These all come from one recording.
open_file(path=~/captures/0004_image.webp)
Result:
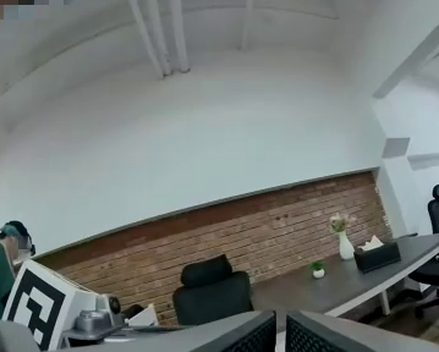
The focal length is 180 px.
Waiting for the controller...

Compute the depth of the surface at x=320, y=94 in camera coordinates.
1654 mm
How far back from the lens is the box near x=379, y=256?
560 mm
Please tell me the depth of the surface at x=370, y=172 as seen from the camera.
1449 mm
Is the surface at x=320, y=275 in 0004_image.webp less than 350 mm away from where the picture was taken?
no
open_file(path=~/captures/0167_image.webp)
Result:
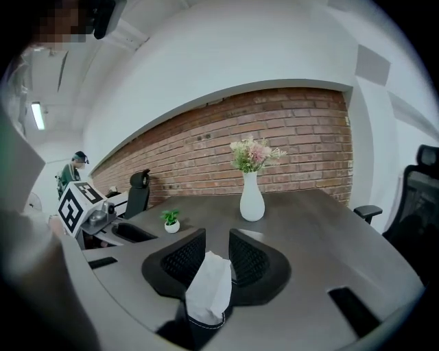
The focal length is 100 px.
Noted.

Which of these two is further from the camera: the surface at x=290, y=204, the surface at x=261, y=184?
the surface at x=261, y=184
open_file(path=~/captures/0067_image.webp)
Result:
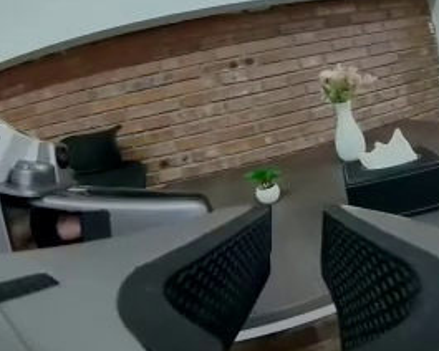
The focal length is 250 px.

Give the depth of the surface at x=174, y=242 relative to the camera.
83 mm
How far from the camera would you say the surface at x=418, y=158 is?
386 mm
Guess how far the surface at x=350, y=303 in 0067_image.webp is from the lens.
93 mm
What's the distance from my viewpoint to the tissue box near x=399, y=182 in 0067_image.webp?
376 mm
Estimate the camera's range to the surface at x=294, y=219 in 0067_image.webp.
560 mm
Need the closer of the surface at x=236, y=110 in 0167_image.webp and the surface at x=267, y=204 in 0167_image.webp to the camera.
the surface at x=267, y=204 in 0167_image.webp
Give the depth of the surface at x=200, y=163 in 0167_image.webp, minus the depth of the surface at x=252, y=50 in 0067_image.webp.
-208 mm
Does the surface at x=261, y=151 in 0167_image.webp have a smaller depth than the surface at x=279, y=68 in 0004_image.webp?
yes
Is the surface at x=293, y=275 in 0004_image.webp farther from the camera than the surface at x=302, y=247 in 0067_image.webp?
yes
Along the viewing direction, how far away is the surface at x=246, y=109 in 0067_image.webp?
1031 mm
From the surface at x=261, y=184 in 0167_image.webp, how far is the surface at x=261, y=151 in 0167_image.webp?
396 mm
